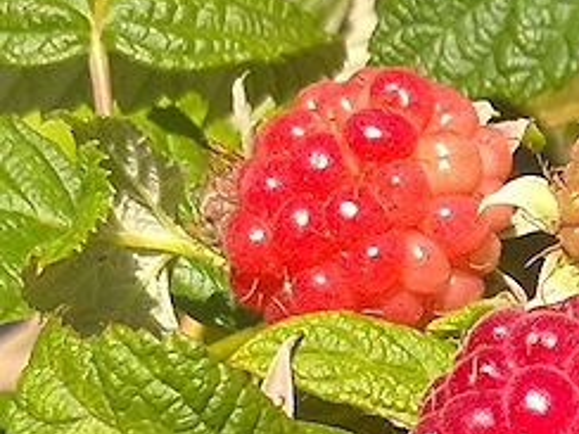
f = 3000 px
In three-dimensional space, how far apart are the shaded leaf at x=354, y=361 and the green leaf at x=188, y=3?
About 60 mm.

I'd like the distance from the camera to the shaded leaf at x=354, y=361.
189 mm or so.

